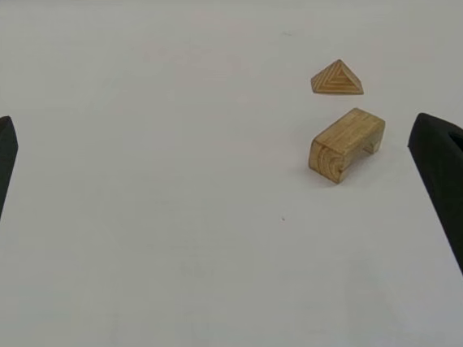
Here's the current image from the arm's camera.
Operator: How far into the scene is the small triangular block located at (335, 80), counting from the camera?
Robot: The distance from the camera to the small triangular block located at (335, 80) is 0.502 metres.
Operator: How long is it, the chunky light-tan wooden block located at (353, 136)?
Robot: Judging from the image, the chunky light-tan wooden block located at (353, 136) is about 0.066 metres long.
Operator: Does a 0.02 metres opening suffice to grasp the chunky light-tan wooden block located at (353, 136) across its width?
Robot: no
